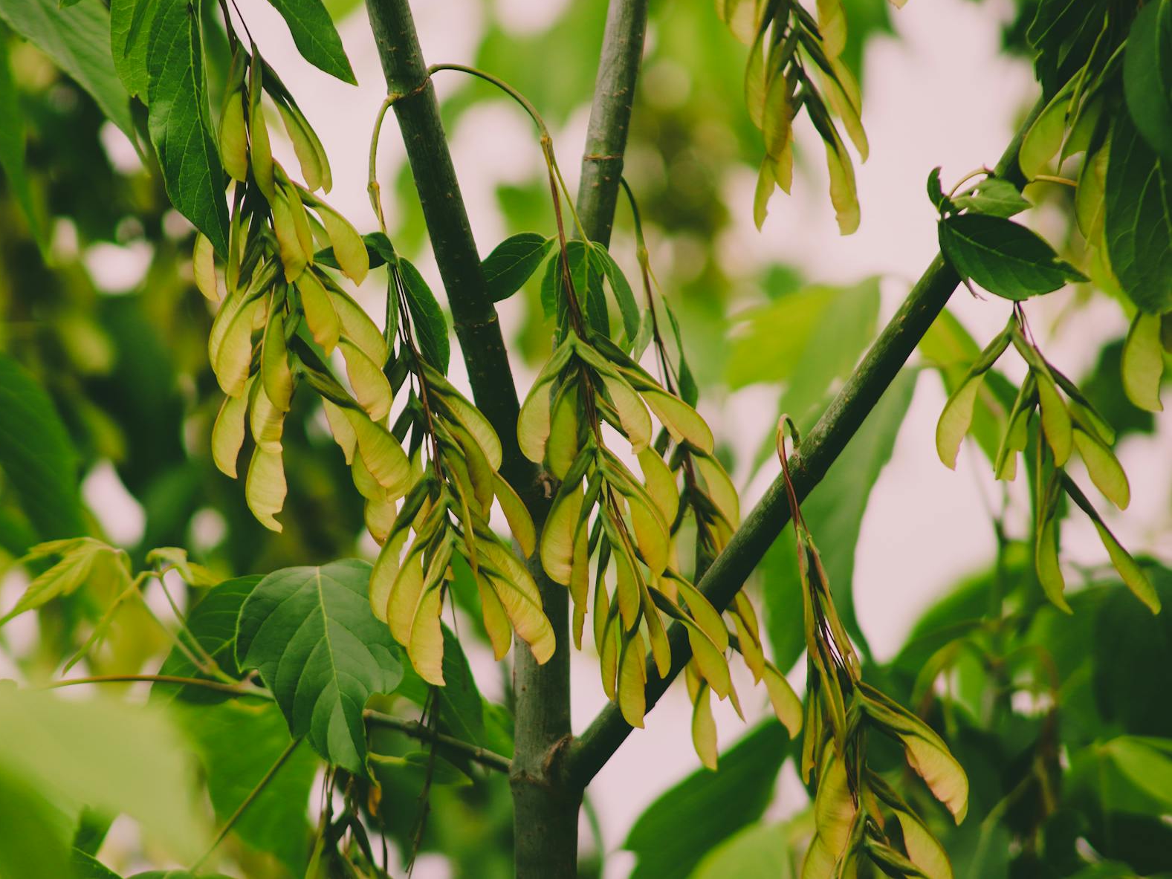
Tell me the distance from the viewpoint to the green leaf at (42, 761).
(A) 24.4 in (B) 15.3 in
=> (B)
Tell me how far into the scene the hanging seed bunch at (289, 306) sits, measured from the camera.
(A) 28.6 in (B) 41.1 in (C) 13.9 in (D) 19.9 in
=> (D)
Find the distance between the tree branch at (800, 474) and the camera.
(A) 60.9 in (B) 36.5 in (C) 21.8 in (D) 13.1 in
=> (C)
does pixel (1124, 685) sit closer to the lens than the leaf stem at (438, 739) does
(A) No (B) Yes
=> (A)
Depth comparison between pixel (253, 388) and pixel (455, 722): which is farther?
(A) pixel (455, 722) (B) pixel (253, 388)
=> (A)
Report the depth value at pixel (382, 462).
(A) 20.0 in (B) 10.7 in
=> (A)
